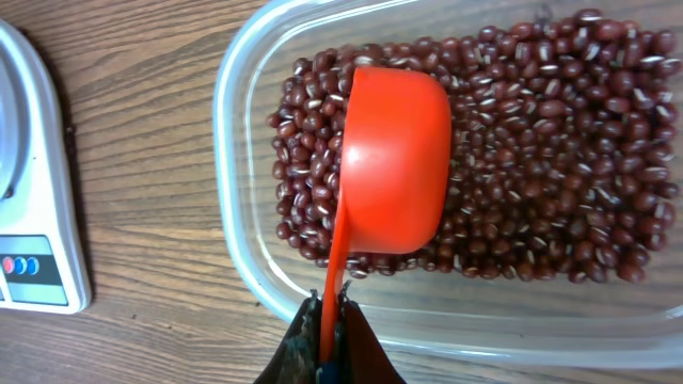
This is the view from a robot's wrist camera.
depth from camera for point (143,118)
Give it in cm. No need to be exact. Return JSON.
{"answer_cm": 23}
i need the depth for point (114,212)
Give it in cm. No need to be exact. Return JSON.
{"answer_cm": 24}
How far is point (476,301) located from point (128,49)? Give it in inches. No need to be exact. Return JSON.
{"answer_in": 10}
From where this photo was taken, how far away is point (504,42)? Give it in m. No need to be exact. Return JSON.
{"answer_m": 0.12}
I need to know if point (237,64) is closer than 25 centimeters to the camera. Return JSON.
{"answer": true}
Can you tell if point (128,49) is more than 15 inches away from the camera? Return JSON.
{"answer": false}
